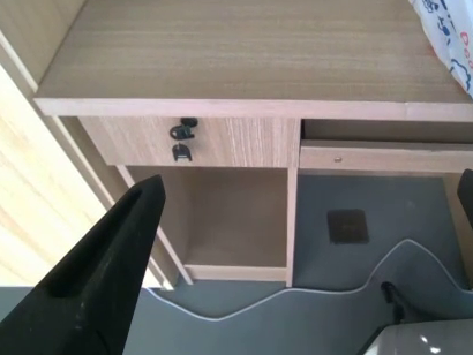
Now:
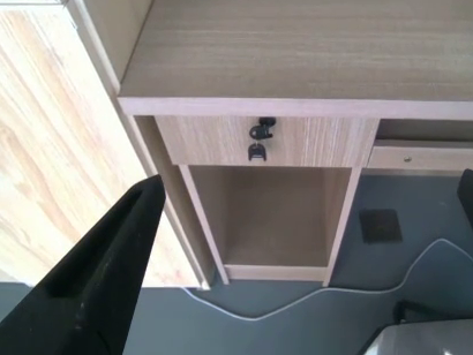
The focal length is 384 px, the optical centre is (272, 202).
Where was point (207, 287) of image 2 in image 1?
[170, 287]
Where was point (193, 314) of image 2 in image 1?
[155, 314]
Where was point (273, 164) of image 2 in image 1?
[205, 164]
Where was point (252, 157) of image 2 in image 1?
[177, 157]
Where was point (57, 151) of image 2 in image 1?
out of view
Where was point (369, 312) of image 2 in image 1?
[331, 313]
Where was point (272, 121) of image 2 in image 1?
[194, 122]
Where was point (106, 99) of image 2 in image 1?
[23, 100]
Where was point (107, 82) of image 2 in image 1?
[23, 83]
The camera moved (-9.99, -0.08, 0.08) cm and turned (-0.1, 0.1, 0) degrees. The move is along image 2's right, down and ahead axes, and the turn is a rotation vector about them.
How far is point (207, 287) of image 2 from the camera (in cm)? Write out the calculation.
Same point in image 1: (170, 287)
Lens distortion: small
Without the rotation = (170, 287) rotated by (0.1, -0.1, 0) degrees = (169, 286)
Shift in x = 169 − 207 = -38 px
Pixels from centre = 169 − 272 = -103 px
Depth = (focal length × move right − pixels from centre × move ahead) ÷ shift = (384 × (-9.99) − (-103) × 0.08) ÷ (-38) = (-3836.16 − (-8.24)) ÷ (-38) = -3827.92 ÷ (-38) = 100.7 cm
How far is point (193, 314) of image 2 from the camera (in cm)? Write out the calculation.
Same point in image 1: (155, 314)
Lens distortion: small
Without the rotation = (155, 314) rotated by (0.1, -0.1, 0) degrees = (154, 313)
Shift in x = 154 − 193 = -39 px
Pixels from centre = 154 − 272 = -118 px
Depth = (focal length × move right − pixels from centre × move ahead) ÷ shift = (384 × (-9.99) − (-118) × 0.08) ÷ (-39) = (-3836.16 − (-9.44)) ÷ (-39) = -3826.72 ÷ (-39) = 98.1 cm
